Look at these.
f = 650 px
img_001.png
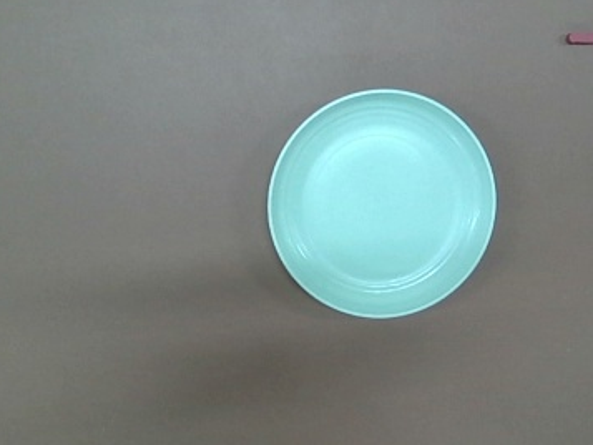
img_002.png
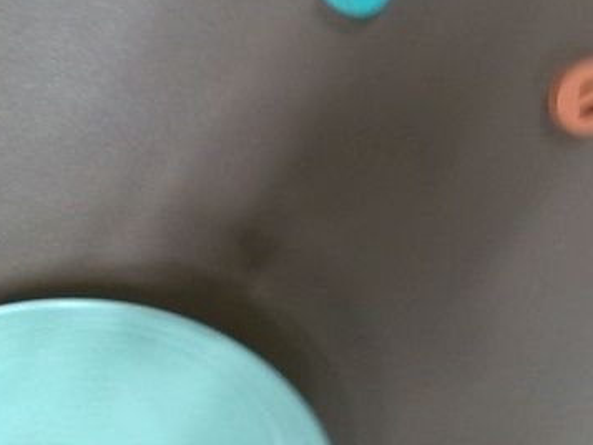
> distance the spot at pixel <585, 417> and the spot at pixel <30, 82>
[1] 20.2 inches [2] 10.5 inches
2
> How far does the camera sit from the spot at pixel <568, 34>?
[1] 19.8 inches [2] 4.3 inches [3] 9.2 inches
3
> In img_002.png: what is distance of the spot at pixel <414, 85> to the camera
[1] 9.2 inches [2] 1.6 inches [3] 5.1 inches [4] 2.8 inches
1
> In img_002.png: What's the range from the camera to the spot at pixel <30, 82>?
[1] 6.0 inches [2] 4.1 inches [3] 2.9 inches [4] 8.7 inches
4
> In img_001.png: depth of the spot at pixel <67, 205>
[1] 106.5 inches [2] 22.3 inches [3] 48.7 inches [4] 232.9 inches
2
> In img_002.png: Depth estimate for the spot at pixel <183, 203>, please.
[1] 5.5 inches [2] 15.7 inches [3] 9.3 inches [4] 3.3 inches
3
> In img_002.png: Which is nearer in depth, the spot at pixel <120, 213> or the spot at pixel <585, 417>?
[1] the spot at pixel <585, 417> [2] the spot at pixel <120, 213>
2
